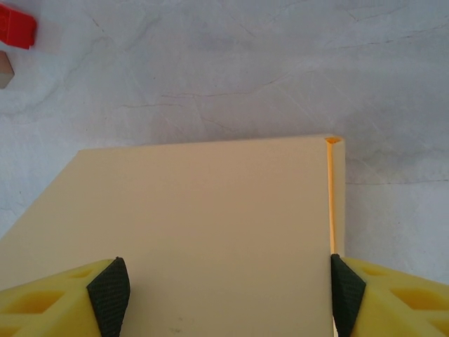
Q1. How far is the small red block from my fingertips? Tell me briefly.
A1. The distance from the fingertips to the small red block is 30.2 cm.

